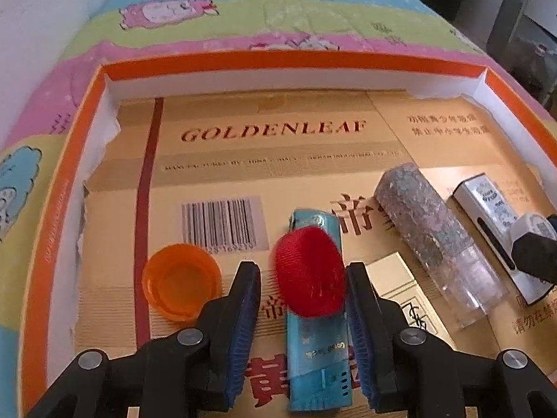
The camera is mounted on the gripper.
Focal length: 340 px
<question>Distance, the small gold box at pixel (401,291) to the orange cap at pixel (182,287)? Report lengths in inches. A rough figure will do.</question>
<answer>approx 3in</answer>
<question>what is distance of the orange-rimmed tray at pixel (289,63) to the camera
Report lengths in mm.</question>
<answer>217mm.</answer>
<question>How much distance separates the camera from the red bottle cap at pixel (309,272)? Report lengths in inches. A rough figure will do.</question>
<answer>Estimated at 5in.</answer>
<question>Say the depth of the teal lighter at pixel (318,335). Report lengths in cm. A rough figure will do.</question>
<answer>Approximately 11cm.</answer>
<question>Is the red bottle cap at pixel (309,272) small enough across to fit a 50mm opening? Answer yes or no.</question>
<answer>Yes.</answer>
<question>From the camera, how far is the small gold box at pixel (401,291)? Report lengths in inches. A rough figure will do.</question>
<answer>It's about 5in away.</answer>
